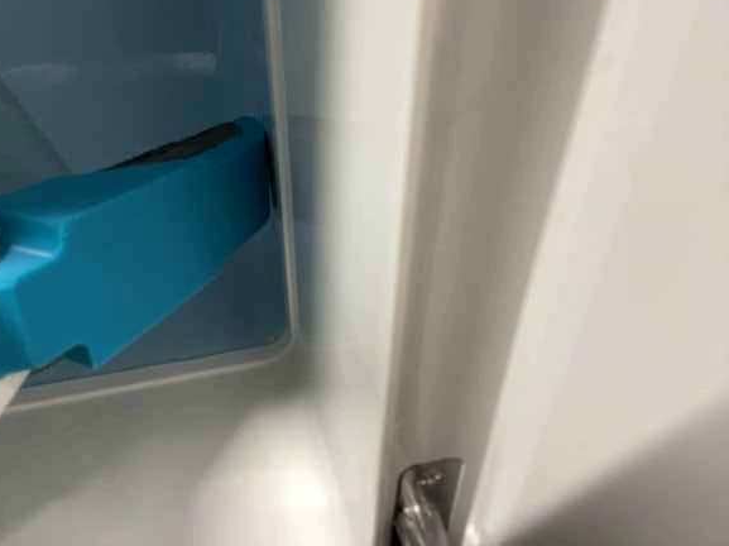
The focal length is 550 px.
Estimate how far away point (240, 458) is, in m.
0.154
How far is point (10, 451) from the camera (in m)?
0.156
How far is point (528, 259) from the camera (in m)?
0.065
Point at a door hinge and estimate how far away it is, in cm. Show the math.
Position in the image: (426, 501)
Opposite edges: (395, 497), (452, 506)
Span in pixels = sqrt((452 - 395)**2 + (506 - 497)**2) = 58 px
Actual span ~ 1.0 cm
Depth = focal length * actual span / span in pixels = 550 * 1.0 / 58 = 9.5 cm
